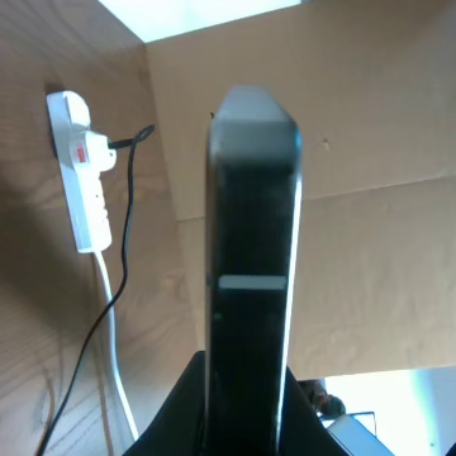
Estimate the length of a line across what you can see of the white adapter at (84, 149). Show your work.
Physical size ≈ 20.5 cm
Opposite edges: (73, 93), (105, 247)
Size in pixels = √((105 - 73)² + (247 - 93)²) = 157 px
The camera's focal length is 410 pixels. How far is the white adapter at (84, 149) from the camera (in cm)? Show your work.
Distance from the camera = focal length × physical size / size in pixels = 410 × 20.5 / 157 = 53.5 cm
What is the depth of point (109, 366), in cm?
56.9
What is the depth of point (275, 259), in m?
0.06
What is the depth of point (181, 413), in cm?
6.5
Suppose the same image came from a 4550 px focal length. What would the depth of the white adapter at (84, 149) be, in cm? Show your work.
Distance from the camera = focal length × physical size / size in pixels = 4550 × 20.5 / 157 = 594.1 cm
